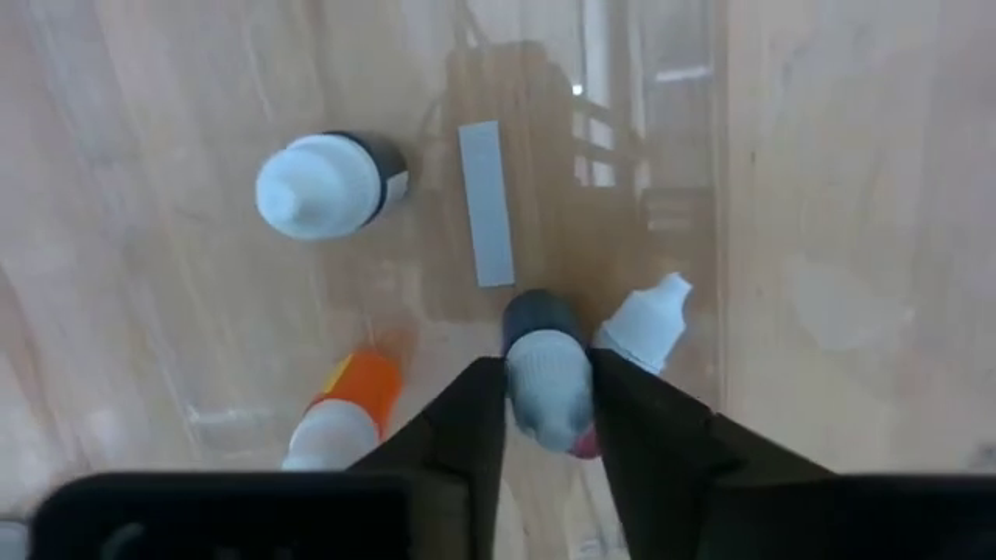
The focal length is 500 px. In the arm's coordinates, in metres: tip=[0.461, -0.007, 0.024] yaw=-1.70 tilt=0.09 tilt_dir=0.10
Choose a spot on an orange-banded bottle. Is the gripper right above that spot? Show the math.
Orange-banded bottle: at (340, 433)
Spot straight below the gripper: (548, 367)
Error right in the picture: about -0.042 m
Error up in the picture: about -0.010 m
Picture right, in the arm's axes = (cos(yaw), sin(yaw)) = (cos(-1.70), sin(-1.70)) = (-0.129, -0.992)
Picture up, in the arm's axes = (-sin(yaw), cos(yaw)) = (0.992, -0.129)
Move = error right * picture right + error up * picture up = -0.042 * (-0.129, -0.992) + (-0.010) * (0.992, -0.129) = (-0.005, 0.043) m
Goal = tip + move = (0.461, -0.007) + (-0.005, 0.043) = (0.456, 0.036) m
Length of the move = sqrt((-0.005)^2 + 0.043^2) = 0.043 m
Lined up (within 0.02 m)? 0.043 >= 0.02, so no
